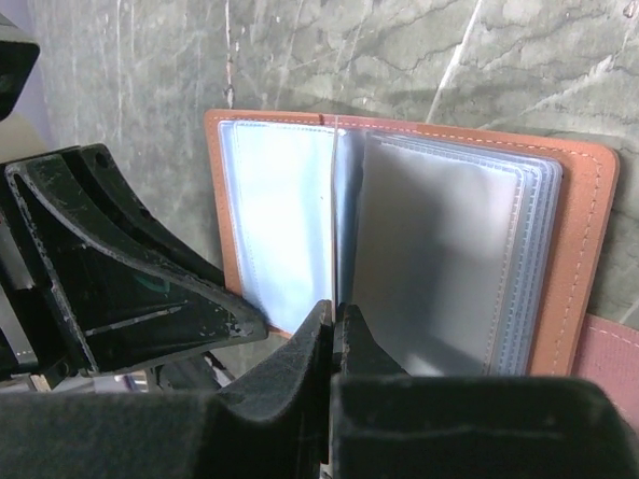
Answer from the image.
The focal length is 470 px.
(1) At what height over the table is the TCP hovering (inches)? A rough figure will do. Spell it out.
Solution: One inch.
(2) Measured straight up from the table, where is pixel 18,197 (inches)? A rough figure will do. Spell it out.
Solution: Four inches.
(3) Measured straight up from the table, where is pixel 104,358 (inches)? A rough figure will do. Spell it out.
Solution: Three inches.
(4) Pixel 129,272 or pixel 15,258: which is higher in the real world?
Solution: Pixel 15,258.
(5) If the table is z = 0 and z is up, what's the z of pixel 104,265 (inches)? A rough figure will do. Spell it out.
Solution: Three inches.
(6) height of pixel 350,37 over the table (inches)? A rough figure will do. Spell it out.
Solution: Zero inches.
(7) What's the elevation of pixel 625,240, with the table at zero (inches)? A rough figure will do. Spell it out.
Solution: Zero inches.
